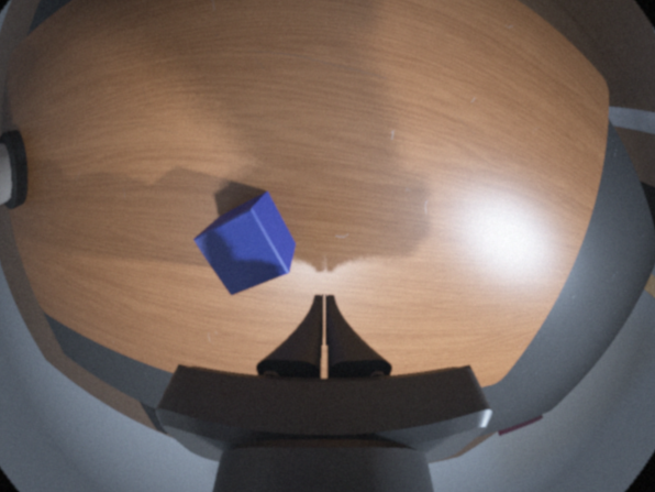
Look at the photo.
Which is the more distant of the block seen at [247, 244] and point [86, 325]?
Answer: Point [86, 325]
What's the camera depth reading for point [98, 187]?
Answer: Approximately 12.2 centimetres
Determine the distance from the block seen at [247, 244] to point [390, 212].
Answer: Approximately 8.2 centimetres
Any idea how far point [174, 229] is from point [98, 187]?
Answer: Approximately 7.9 centimetres
Is point [174, 229] less than 21 centimetres from the camera? True or false?
Answer: True
How far into the scene is point [145, 69], counting from the camera?
Answer: Approximately 9.3 centimetres
Quick one: depth of point [347, 211]?
Answer: Approximately 13.8 centimetres
If I drew a straight line from point [347, 211] to point [86, 325], how long would it be?
Answer: Approximately 33.0 centimetres
